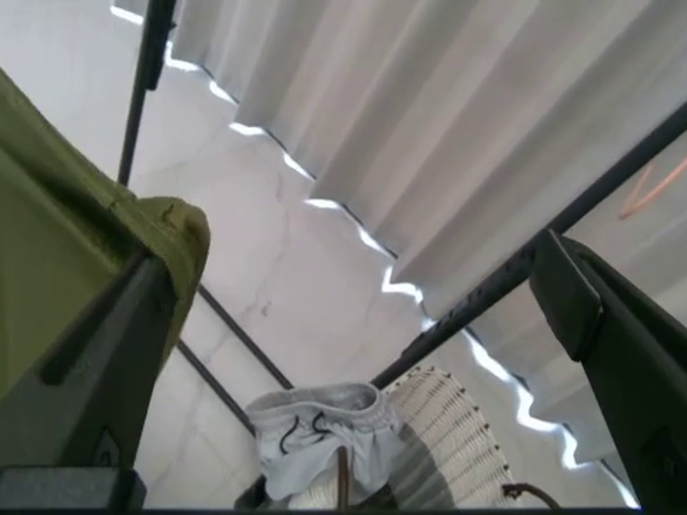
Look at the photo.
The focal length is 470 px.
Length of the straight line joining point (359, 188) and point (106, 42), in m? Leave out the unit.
1.08
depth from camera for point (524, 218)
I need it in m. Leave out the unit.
1.26
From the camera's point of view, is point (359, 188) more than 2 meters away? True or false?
false
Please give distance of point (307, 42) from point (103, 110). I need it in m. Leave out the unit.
0.69
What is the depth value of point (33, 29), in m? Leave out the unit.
1.51
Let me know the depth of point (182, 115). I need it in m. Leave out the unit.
1.60
